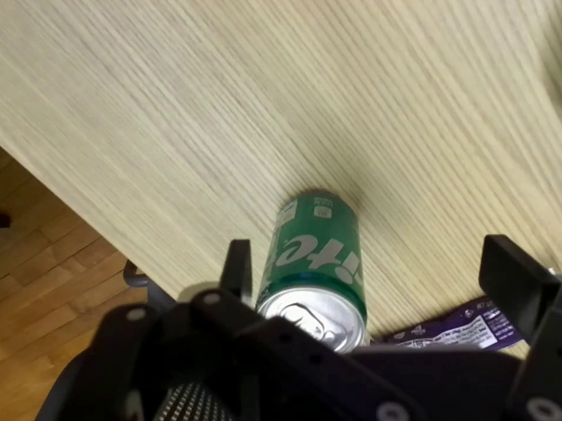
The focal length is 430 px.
How far apart, point to point, are the purple snack wrapper at (463,330) and point (14,192)?
About 121.6cm

Report the depth value at point (213,86).
About 26.0cm

Now find how far the upright green soda can at (317,252) is from point (188,100).
About 12.7cm

Give me the range from the camera to the purple snack wrapper at (463,330).
About 30.9cm

I'm trying to tell which is farther from the camera, the upright green soda can at (317,252) or point (69,212).
Point (69,212)

